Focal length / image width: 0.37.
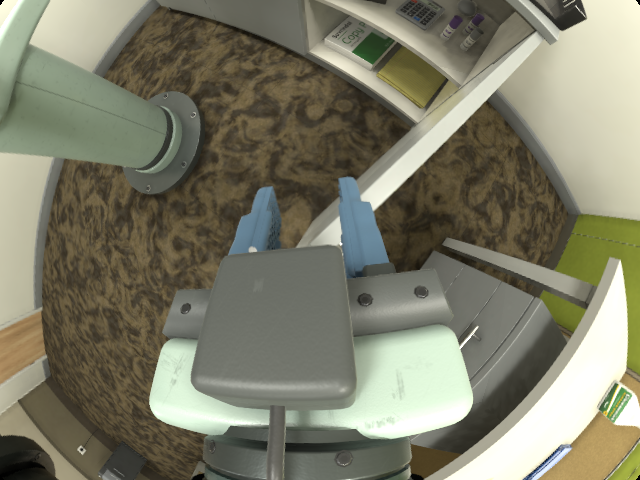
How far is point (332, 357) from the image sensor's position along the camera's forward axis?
0.120 feet

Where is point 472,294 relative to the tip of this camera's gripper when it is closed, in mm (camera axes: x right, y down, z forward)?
(413, 172, 380)

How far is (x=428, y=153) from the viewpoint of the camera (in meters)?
0.189

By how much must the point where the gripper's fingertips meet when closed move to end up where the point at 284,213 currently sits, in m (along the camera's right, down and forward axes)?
(-0.128, -0.075, 0.747)

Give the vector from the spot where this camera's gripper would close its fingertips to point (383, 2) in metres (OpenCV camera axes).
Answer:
(0.181, -0.622, 0.249)

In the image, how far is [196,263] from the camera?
3.073 feet

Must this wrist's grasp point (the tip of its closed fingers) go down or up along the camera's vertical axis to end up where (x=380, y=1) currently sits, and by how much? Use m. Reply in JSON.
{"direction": "up", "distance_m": 0.624}

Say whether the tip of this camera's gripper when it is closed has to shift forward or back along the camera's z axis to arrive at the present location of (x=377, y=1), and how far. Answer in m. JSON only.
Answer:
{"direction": "forward", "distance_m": 0.251}

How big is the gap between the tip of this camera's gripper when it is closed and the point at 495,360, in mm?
488

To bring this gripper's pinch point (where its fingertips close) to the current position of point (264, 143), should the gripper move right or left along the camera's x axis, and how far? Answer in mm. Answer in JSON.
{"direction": "left", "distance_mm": 209}

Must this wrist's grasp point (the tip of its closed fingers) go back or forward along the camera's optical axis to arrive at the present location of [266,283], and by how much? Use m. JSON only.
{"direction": "back", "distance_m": 0.106}

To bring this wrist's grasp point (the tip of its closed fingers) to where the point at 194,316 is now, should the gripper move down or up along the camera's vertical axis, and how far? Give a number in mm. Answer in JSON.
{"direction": "down", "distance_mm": 52}

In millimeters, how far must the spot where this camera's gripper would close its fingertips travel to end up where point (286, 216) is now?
760

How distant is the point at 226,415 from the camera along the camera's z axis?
46mm

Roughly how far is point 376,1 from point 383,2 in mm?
19

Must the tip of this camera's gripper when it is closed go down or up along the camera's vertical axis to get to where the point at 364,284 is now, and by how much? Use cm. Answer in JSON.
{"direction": "down", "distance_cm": 4.0}

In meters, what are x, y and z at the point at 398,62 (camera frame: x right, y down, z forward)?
(0.298, -0.675, 0.700)

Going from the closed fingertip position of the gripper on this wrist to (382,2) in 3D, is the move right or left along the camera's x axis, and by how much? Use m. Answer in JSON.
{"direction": "right", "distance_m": 0.179}
